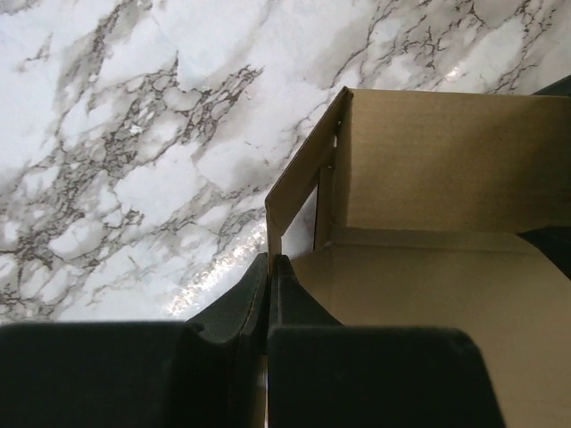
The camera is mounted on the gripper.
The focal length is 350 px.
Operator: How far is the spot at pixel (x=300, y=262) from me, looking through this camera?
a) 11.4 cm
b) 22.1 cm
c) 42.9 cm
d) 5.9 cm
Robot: b
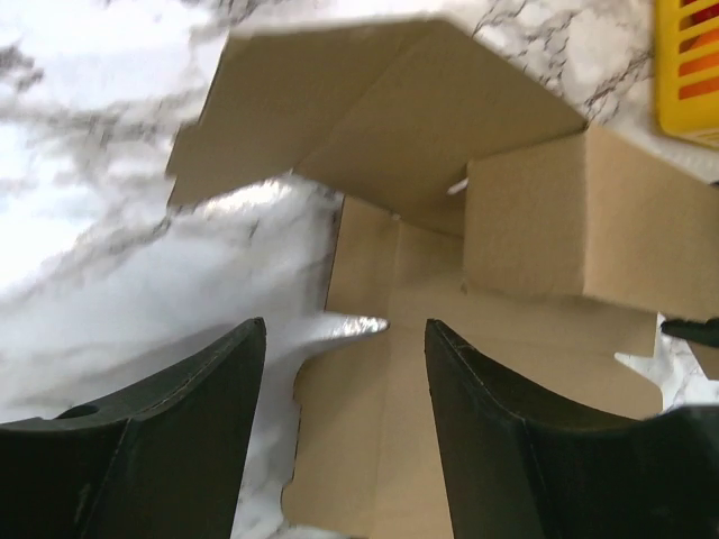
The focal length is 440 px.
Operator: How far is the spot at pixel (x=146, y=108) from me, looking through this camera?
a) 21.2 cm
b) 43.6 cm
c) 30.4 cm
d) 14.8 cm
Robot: d
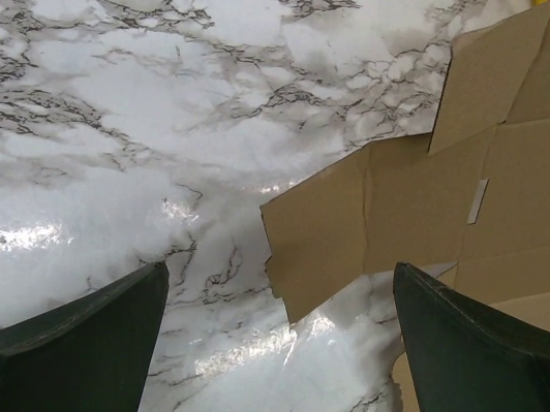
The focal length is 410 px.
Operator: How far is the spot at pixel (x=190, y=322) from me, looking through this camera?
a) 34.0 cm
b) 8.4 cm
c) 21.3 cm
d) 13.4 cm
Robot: c
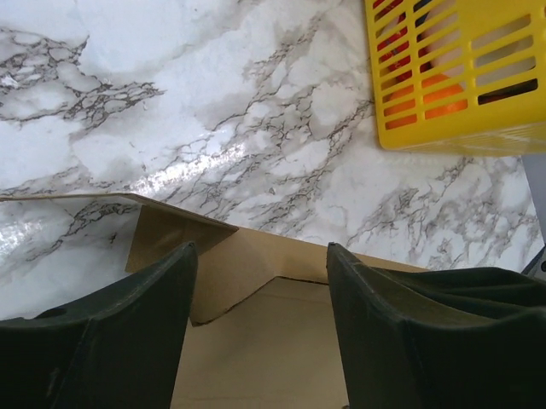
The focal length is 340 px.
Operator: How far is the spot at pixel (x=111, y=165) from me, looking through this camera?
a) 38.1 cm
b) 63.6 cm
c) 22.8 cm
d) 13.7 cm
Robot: c
